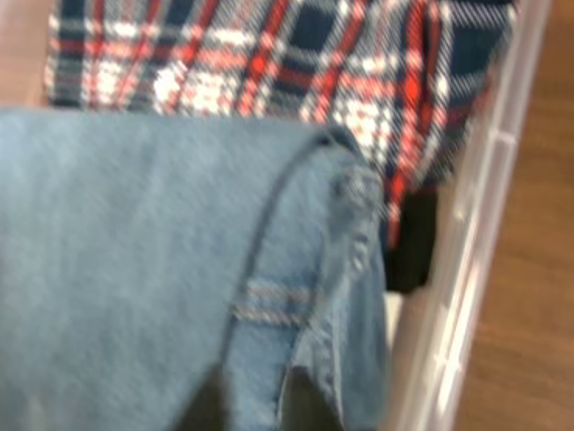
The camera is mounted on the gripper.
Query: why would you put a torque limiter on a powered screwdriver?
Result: It stops the driver from overtightening, which could strip the threads or damage the part.
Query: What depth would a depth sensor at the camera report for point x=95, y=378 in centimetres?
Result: About 20.9 centimeters
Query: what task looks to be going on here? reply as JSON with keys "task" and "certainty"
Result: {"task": "handling clothes in a bin, either packing or unpacking", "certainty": "medium"}
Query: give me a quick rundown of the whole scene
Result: A clear plastic bin sits on a brown wood-look surface with clothing in it. A blue denim garment fills much of the view, with a red, white and navy plaid cloth above it and something dark near the bin's right wall. Blurry dark shapes at the bottom edge are probably the gripper's tips.
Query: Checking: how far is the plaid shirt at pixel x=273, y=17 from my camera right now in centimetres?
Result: About 23.0 centimeters
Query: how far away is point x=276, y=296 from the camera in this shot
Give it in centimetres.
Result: About 19.2 centimeters
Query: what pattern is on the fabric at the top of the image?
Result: It has a plaid pattern of crossing stripes.
